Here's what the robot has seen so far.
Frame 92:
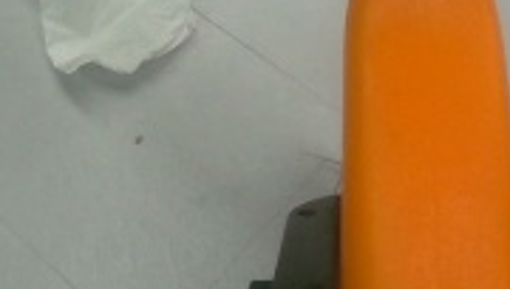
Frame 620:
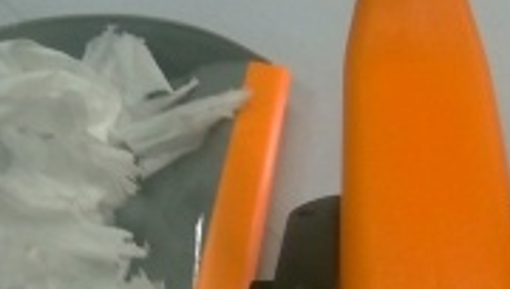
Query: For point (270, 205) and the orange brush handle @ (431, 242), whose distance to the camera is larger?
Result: point (270, 205)
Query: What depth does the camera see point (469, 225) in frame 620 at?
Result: 7.6cm
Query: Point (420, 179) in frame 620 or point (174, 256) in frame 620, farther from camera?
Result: point (174, 256) in frame 620
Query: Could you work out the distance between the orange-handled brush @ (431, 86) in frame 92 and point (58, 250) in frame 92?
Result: 13.9cm
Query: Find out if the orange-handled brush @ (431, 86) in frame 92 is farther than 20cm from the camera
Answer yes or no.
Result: no
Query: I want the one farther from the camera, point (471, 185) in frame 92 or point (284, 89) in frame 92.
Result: point (284, 89) in frame 92
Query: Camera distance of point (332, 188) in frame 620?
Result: 23.0cm
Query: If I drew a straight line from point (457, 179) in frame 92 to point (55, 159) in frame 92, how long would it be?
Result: 15.4cm
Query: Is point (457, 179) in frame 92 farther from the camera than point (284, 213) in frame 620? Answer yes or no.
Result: no
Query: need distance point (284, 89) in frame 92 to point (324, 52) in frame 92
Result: 1.9cm
